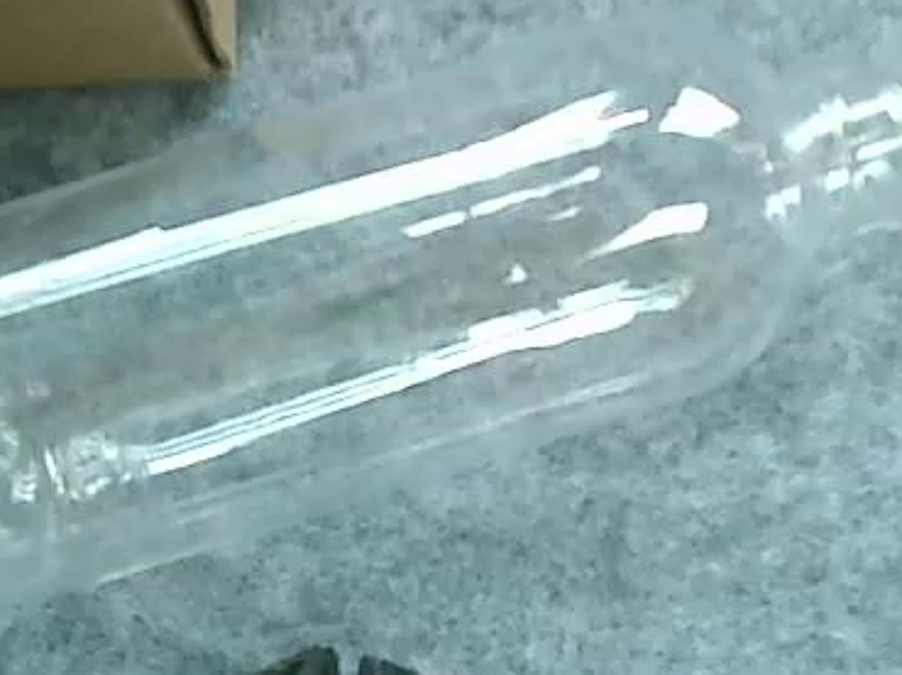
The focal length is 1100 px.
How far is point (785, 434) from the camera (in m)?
0.138
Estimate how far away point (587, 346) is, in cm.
14.0
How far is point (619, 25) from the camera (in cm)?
14.6
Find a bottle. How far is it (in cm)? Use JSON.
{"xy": [140, 365], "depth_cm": 14.3}
